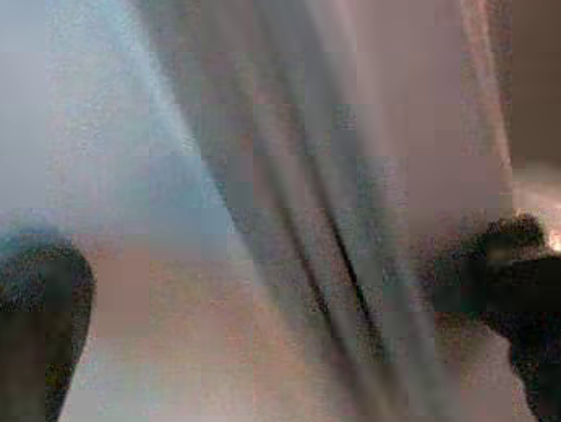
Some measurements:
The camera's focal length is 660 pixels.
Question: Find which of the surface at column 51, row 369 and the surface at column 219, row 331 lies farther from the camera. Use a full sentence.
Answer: Comparing the surface at column 51, row 369 with the surface at column 219, row 331, the object at greater depth is the surface at column 219, row 331.

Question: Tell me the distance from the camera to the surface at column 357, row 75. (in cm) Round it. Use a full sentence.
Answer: The surface at column 357, row 75 appears at a camera distance of 8 cm.

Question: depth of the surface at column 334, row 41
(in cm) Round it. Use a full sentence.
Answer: From where the picture was taken, the surface at column 334, row 41 is about 8 cm away.

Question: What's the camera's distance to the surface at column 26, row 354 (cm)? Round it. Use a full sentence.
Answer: The picture puts the surface at column 26, row 354 at a depth of 7 cm.

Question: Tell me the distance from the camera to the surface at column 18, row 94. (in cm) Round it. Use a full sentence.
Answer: The z-distance from the camera to the surface at column 18, row 94 is 8 cm.

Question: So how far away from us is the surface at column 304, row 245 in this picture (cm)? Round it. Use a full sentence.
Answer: From where the picture was taken, the surface at column 304, row 245 is about 10 cm away.

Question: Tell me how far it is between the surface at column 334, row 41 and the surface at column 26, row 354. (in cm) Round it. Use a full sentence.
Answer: The surface at column 334, row 41 and the surface at column 26, row 354 are 5 cm apart.

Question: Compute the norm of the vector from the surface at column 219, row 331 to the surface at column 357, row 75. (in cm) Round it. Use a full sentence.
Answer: Going straight from the surface at column 219, row 331 to the surface at column 357, row 75 covers 4 cm.

